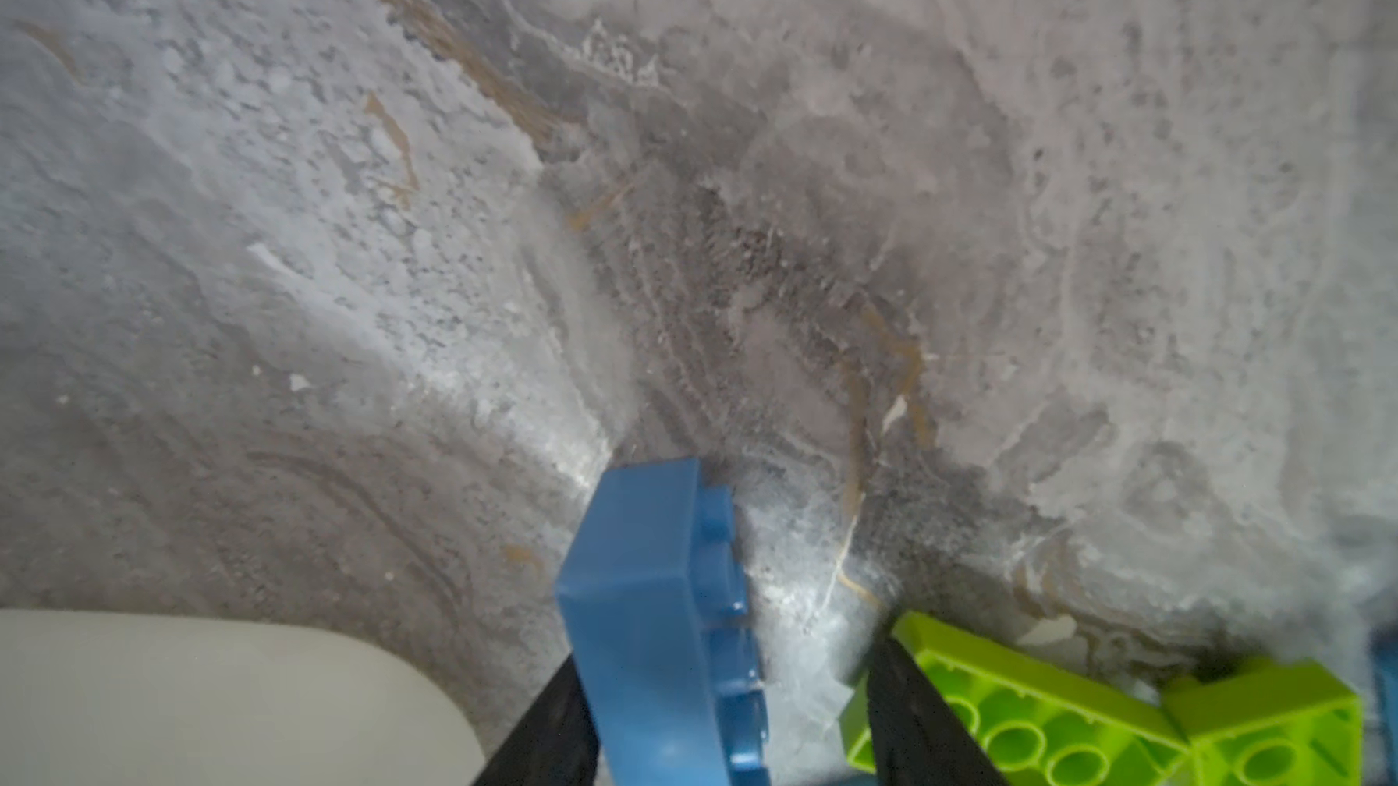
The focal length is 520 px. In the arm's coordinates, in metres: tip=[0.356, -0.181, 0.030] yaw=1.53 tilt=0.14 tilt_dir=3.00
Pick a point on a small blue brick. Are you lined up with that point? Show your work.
Small blue brick: pixel (665, 646)
Going straight down, the gripper lands at: (727, 678)
Gap right in the image ~ -0.009 m
Gap up in the image ~ 0.020 m
Image right, in the arm's axes = (cos(yaw), sin(yaw)) = (cos(1.53), sin(1.53)) = (0.041, 0.999)
Image up, in the arm's axes = (-sin(yaw), cos(yaw)) = (-0.999, 0.041)
Move = gap right * image right + gap up * image up = -0.009 * (0.041, 0.999) + 0.020 * (-0.999, 0.041) = (-0.020, -0.008) m
Target = tip + move = (0.356, -0.181) + (-0.020, -0.008) = (0.336, -0.189) m
Length of the move = sqrt((-0.020)**2 + (-0.008)**2) = 0.022 m
Lined up (within 0.02 m)? 0.022 >= 0.02, so no
